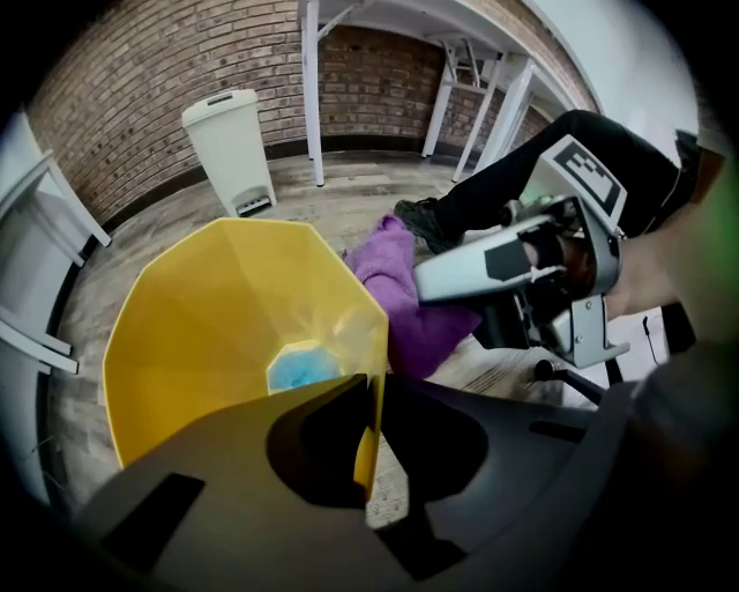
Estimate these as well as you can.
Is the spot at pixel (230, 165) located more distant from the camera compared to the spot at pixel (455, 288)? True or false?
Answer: true
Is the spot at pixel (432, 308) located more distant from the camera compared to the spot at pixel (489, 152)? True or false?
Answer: false
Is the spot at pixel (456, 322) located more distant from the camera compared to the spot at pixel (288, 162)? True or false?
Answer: false
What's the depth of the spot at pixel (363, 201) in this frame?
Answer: roughly 62.0 cm
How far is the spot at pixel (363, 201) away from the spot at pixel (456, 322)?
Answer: roughly 63.5 cm
